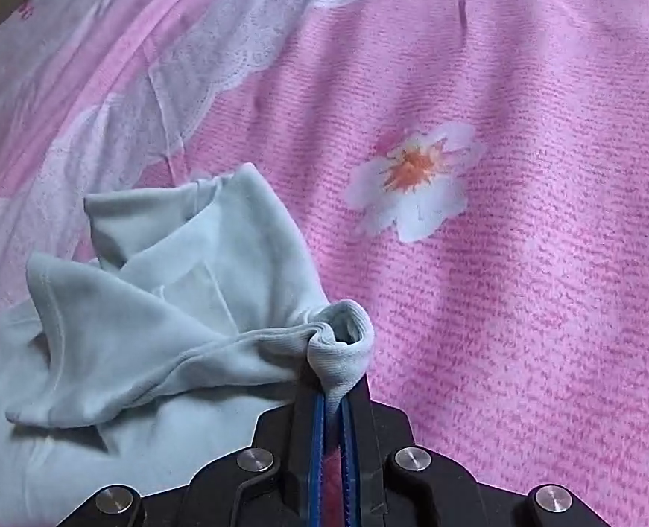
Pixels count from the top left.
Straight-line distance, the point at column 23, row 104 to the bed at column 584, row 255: 24 inches.
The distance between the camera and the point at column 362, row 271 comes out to 6 inches.
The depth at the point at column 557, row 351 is 4 inches.
